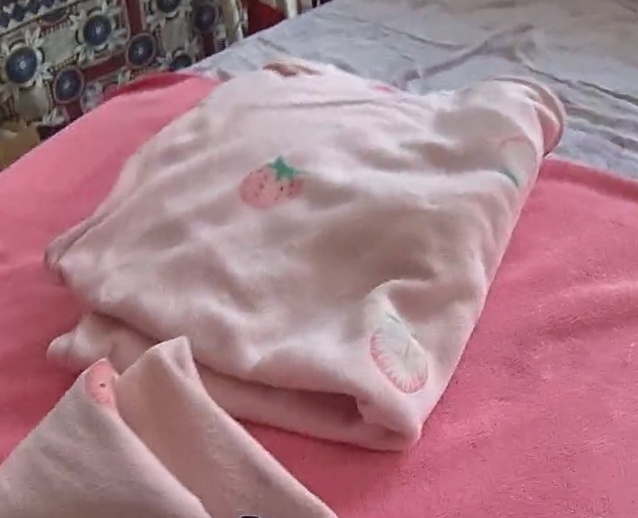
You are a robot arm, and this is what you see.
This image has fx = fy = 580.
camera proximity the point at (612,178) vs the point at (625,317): point at (625,317)
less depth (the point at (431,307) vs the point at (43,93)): point at (431,307)
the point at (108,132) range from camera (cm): 40.4
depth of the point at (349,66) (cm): 49.0
